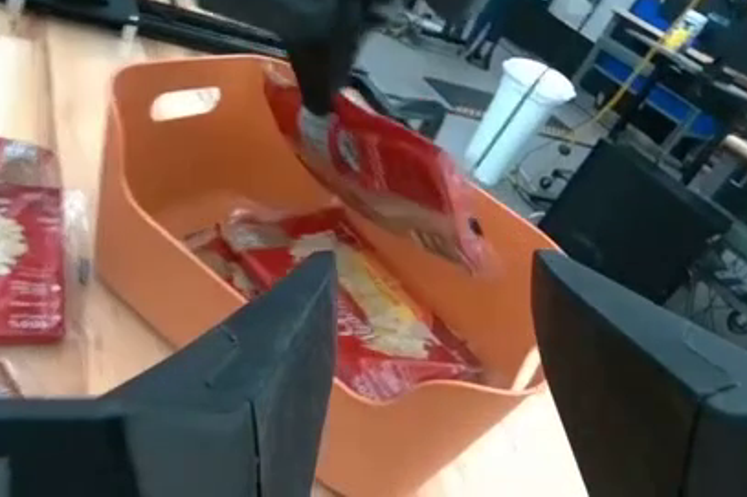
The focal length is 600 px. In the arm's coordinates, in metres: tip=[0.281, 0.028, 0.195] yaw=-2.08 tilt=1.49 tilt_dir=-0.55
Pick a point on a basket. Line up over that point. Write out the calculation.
Basket: at (211, 158)
Where the gripper would land: below the image
Error right in the image ≈ -0.074 m
Error up in the image ≈ 0.307 m
Image right, in the arm's axes = (cos(yaw), sin(yaw)) = (cos(-2.08), sin(-2.08)) = (-0.487, -0.873)
Image up, in the arm's axes = (-sin(yaw), cos(yaw)) = (0.873, -0.487)
Move = error right · image right + error up · image up = -0.074 · (-0.487, -0.873) + 0.307 · (0.873, -0.487) = (0.304, -0.085) m
Goal = tip + move = (0.281, 0.028) + (0.304, -0.085) = (0.585, -0.057) m
Length of the move = √(0.304² + (-0.085)²) = 0.316 m
Lined up already (within 0.02 m)? 0.316 ≥ 0.02, so no
